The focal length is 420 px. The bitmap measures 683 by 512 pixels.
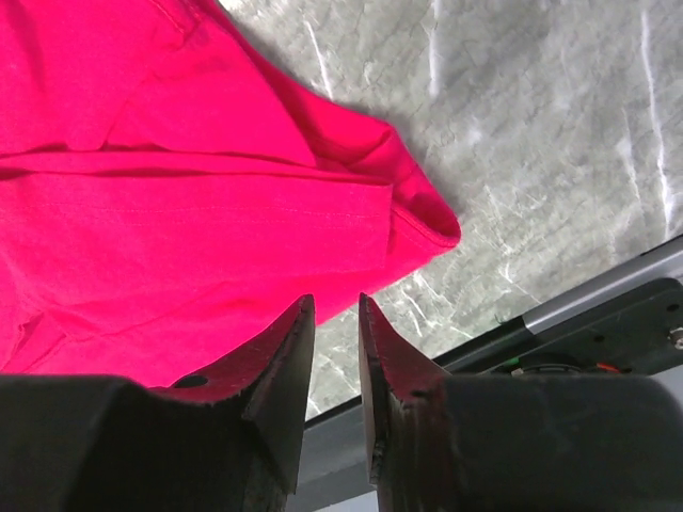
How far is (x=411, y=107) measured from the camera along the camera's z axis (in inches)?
6.98

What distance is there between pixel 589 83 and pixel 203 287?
8.23 inches

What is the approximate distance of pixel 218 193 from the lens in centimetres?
18.6

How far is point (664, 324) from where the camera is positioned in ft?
0.776

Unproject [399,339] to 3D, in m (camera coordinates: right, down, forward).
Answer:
(0.012, 0.021, 0.103)

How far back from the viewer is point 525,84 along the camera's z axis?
0.169m

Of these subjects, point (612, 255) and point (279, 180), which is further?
point (612, 255)

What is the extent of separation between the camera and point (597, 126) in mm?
178

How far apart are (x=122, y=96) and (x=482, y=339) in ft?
0.771

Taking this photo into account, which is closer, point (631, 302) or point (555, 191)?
point (555, 191)

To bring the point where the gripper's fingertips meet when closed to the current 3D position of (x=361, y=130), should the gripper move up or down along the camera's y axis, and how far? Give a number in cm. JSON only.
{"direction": "up", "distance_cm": 7.1}

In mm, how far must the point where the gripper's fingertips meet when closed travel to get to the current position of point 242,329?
130

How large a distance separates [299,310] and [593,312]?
194mm

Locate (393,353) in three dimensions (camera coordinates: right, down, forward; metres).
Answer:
(0.010, 0.022, 0.093)

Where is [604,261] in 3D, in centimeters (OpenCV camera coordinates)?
(13.6, 0.4, 22.3)

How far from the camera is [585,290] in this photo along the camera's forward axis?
0.236m

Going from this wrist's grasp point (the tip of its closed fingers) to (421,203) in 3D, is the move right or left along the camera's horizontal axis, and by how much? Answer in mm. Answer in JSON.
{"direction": "right", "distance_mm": 38}

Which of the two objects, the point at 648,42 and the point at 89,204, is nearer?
the point at 648,42

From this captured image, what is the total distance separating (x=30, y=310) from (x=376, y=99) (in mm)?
226

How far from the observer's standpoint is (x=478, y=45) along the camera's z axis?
16.1cm

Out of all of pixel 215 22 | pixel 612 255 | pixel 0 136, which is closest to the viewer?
pixel 215 22

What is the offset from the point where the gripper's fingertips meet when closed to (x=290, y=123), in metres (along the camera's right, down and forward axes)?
(-0.019, -0.073, 0.024)

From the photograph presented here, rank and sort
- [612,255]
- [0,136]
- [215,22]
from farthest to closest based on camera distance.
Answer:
1. [612,255]
2. [0,136]
3. [215,22]

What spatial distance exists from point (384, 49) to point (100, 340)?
25.4 cm

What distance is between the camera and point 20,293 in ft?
0.740

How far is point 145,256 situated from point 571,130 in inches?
8.03

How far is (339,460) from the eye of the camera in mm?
371
